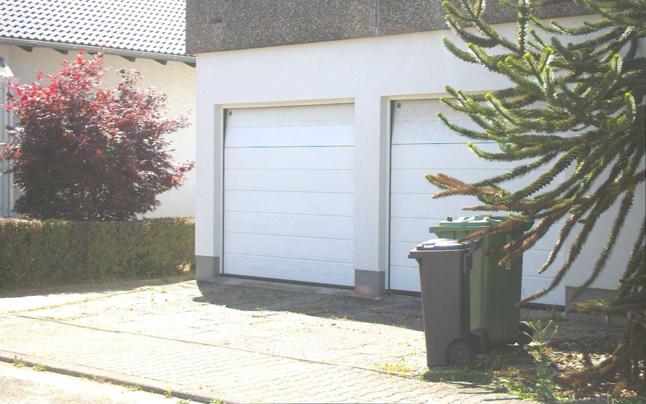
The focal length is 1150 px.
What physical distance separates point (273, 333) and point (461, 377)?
262 centimetres

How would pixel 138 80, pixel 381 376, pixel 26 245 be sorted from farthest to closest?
pixel 138 80 > pixel 26 245 > pixel 381 376

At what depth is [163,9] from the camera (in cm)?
2371

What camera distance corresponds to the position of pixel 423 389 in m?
8.05

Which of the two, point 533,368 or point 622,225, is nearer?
point 533,368

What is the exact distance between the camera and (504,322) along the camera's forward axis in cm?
918

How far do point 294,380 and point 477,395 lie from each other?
53.8 inches

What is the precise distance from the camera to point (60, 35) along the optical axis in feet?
64.1

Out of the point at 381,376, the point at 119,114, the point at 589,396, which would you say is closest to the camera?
the point at 589,396

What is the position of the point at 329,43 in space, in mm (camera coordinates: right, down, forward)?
(99, -1725, 12943)

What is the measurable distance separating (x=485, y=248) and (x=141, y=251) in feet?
28.9

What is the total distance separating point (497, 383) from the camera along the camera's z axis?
330 inches

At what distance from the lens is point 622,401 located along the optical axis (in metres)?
7.74

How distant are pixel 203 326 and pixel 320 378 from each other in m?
2.70

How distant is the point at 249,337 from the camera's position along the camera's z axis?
10355mm

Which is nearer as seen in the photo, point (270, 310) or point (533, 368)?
point (533, 368)

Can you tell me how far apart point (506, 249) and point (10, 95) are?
11.9 m

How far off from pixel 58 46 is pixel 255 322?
373 inches

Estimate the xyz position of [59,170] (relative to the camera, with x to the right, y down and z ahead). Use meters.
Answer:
(-3.80, -0.39, 16.74)

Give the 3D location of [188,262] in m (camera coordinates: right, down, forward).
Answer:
(-1.99, 0.97, 17.34)

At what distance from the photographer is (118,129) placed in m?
16.5

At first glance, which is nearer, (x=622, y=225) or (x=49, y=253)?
(x=622, y=225)

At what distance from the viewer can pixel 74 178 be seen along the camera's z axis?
56.2 ft
